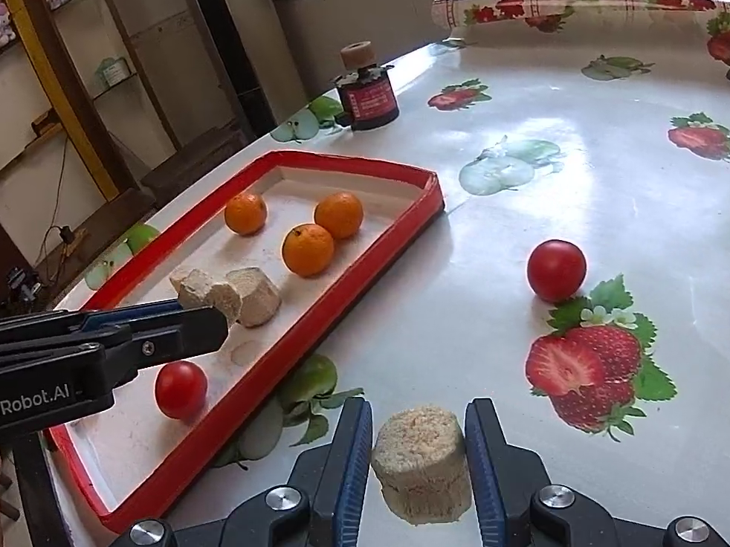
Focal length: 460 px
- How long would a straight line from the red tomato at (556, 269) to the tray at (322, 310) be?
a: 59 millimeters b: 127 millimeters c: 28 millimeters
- b
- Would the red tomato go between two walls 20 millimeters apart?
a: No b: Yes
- a
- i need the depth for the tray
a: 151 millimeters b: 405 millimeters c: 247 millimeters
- c
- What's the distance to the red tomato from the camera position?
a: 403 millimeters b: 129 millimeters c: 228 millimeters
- c
